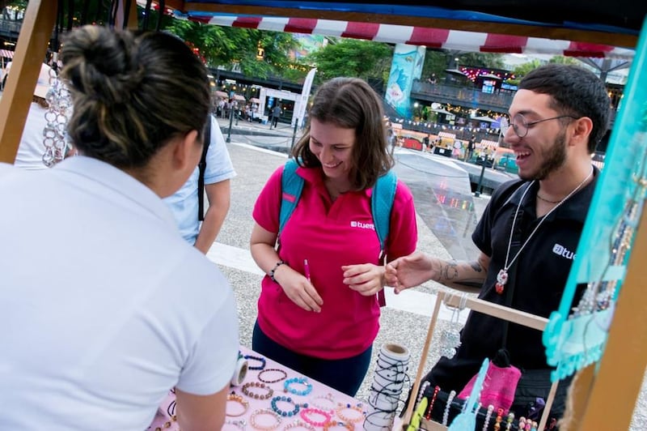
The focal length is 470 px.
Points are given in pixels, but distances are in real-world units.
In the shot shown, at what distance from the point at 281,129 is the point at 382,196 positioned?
72.0 feet

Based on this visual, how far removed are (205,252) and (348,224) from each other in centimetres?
110

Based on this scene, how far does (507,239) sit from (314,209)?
2.17 ft

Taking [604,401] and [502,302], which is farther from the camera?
[502,302]

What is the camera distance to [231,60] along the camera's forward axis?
40.6ft

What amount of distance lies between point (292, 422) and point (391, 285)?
53 centimetres

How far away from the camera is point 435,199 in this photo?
10.1 metres

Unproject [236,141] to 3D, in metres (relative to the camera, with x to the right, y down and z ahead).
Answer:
(-2.58, -2.19, 13.78)

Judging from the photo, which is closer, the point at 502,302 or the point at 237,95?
the point at 502,302

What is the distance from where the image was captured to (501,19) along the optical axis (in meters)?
1.32

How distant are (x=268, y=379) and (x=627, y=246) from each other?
46.9 inches

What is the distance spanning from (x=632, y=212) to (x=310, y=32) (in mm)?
1619

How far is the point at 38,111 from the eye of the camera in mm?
2332

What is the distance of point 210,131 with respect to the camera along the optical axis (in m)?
2.15

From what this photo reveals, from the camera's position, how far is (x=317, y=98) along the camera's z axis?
1.64 m

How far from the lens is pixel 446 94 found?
32.8 metres

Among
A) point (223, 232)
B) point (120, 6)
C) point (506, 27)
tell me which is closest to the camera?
point (506, 27)

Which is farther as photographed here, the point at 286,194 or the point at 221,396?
the point at 286,194

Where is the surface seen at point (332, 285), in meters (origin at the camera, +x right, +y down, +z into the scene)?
(0.03, 0.25, 1.65)

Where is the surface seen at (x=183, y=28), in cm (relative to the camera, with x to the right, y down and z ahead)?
(-295, -393, 980)

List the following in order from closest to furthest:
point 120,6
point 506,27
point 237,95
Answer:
point 506,27 < point 120,6 < point 237,95

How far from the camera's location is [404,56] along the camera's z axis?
101 feet

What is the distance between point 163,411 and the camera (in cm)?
127
